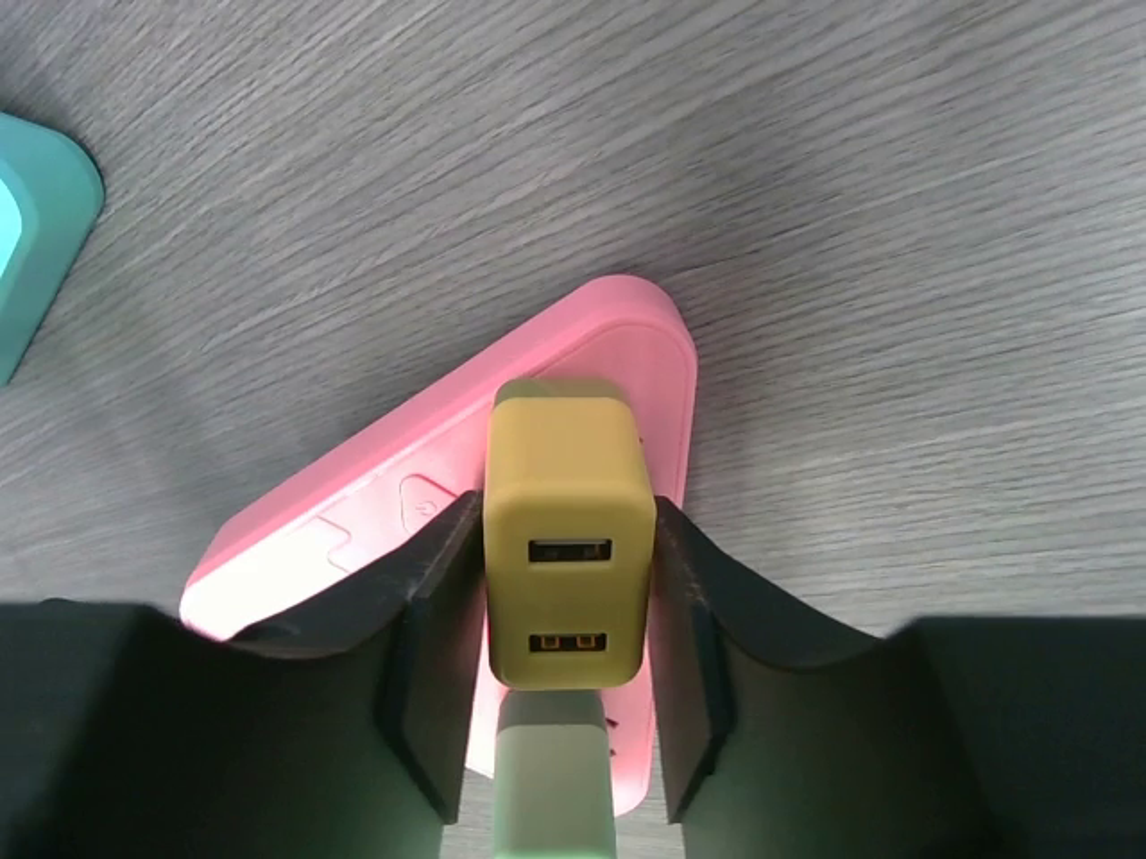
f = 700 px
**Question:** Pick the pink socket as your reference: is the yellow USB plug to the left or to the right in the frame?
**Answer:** right

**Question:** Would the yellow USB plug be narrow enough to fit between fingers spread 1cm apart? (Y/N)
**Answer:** N

